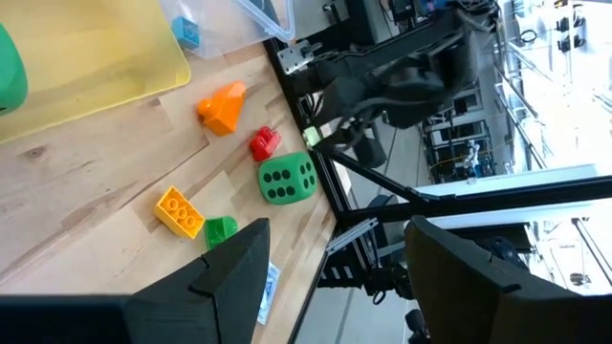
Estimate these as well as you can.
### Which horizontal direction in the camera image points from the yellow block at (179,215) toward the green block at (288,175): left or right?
right

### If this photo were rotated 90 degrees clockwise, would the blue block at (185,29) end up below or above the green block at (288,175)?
above

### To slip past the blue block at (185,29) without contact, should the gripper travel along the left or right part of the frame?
right

